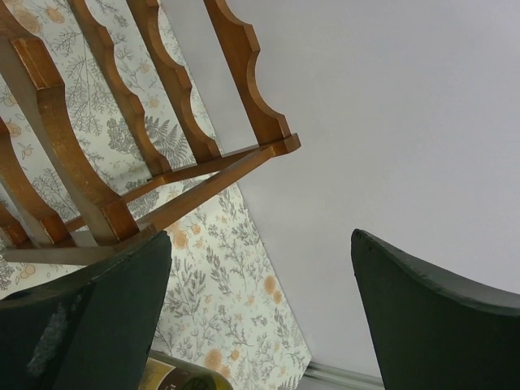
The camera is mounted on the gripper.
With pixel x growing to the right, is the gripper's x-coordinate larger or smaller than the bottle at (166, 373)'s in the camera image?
Larger
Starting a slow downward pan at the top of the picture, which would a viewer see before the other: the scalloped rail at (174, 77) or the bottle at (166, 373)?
The scalloped rail
